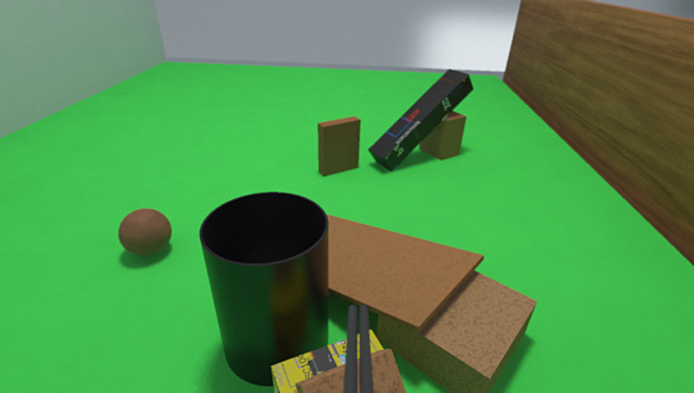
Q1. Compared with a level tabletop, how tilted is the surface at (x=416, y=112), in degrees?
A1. 36

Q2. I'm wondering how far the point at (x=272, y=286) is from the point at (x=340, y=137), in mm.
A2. 395

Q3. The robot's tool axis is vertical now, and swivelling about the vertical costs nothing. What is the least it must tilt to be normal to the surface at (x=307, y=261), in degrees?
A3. 90

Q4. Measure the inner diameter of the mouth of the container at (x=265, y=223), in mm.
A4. 93

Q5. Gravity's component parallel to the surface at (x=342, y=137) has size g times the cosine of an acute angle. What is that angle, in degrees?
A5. 0

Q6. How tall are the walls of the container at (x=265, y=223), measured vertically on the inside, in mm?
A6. 129

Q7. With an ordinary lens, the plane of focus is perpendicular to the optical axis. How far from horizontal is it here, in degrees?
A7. 59

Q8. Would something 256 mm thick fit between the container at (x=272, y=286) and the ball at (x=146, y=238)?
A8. No

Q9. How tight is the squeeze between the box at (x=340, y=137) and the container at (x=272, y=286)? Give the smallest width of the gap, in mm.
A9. 277

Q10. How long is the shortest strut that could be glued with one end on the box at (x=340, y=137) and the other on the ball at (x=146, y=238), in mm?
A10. 254

